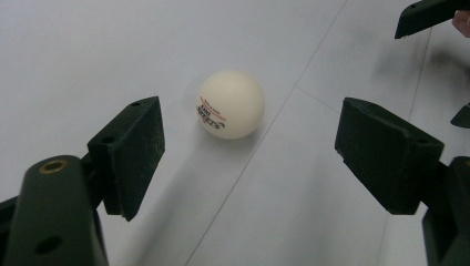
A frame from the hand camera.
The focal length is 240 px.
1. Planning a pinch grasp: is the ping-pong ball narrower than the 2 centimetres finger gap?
No.
